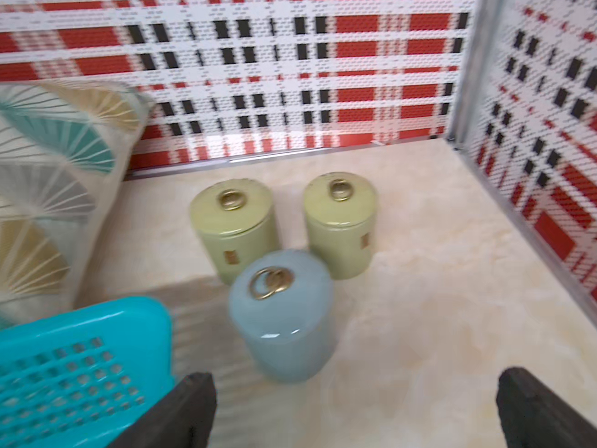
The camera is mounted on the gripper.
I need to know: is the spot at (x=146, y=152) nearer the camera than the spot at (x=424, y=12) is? no
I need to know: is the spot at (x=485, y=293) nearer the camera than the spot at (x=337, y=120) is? yes
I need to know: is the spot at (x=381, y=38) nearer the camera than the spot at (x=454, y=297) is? no
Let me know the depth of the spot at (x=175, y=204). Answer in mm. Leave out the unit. 494
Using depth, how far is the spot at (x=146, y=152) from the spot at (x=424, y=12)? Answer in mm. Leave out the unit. 505
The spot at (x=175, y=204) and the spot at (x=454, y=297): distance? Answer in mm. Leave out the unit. 406
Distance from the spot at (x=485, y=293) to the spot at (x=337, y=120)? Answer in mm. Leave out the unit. 371
